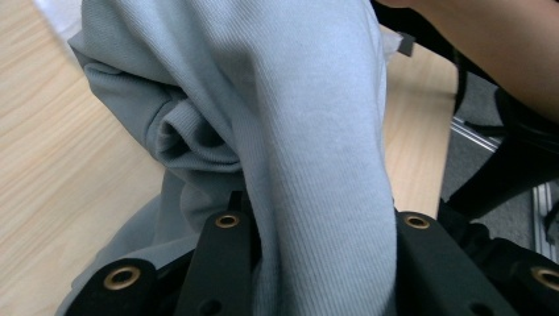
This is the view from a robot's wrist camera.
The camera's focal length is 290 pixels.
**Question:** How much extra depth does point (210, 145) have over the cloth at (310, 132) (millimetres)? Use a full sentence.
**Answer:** From the camera, point (210, 145) is more distant than the cloth at (310, 132) by 31 mm.

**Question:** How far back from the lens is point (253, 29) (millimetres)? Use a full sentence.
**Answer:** The camera's distance to point (253, 29) comes out to 73 mm.

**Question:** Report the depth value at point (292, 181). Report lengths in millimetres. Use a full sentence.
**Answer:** The estimated depth of point (292, 181) from the camera is 64 mm.

